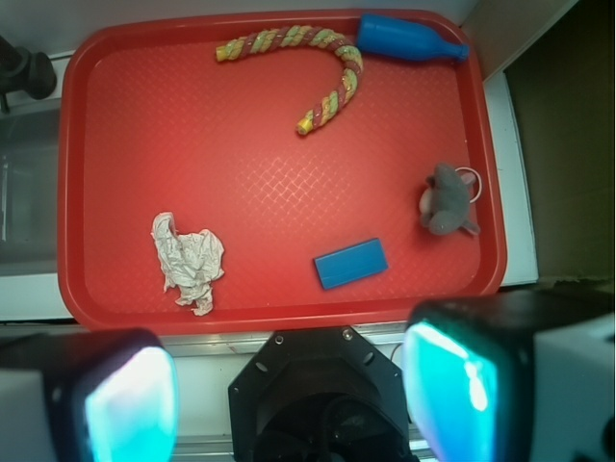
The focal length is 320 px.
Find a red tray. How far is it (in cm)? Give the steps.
Pixel: (78, 173)
Endpoints: (58, 184), (494, 156)
Span in the image = sqrt((494 - 58)^2 + (184 - 156)^2) = 437 px
Actual span: about 40.0 cm
Distance = focal length * actual span / span in the image = 320 * 40.0 / 437 = 29.3 cm
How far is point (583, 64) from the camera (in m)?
0.226
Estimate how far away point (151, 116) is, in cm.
29.3
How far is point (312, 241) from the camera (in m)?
0.290
